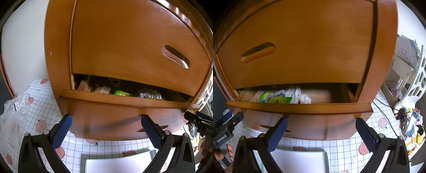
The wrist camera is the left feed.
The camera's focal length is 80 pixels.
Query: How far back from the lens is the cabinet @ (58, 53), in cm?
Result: 10.0
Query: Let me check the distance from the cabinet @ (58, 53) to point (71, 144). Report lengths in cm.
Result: 32.2
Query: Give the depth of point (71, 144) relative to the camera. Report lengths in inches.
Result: 10.1
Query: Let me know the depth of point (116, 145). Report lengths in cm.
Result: 28.6
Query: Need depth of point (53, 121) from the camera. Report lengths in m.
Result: 0.312
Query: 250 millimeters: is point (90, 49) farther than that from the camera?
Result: nope
